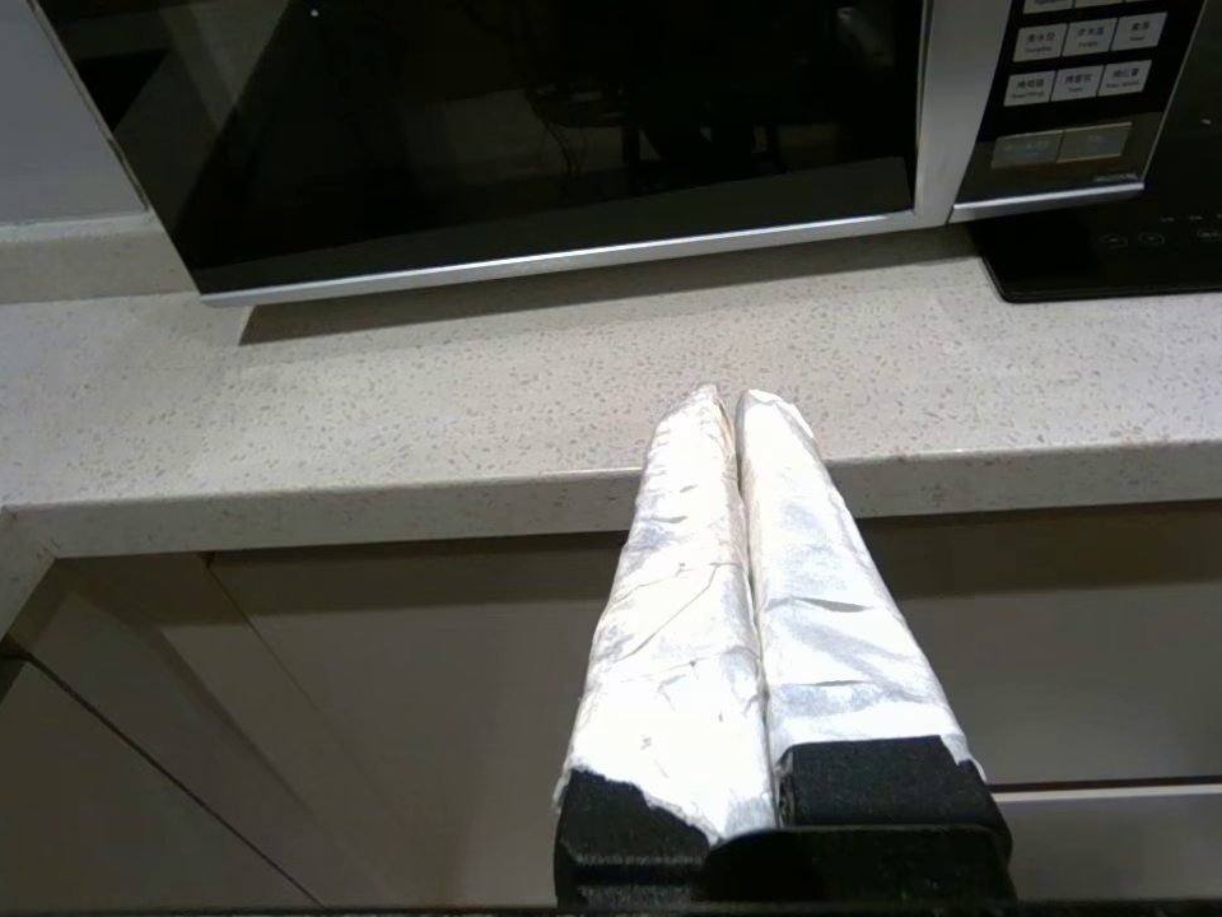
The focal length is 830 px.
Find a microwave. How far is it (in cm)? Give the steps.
Pixel: (374, 148)
Opposite edges: (121, 152), (1152, 152)
Span in the image = 1152 − 121 = 1031 px
True span ≈ 49.1 cm
Distance = focal length × true span / span in the image = 830 × 49.1 / 1031 = 39.5 cm
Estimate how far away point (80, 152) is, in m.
0.477
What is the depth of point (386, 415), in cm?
40.0
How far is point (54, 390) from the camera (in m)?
0.445
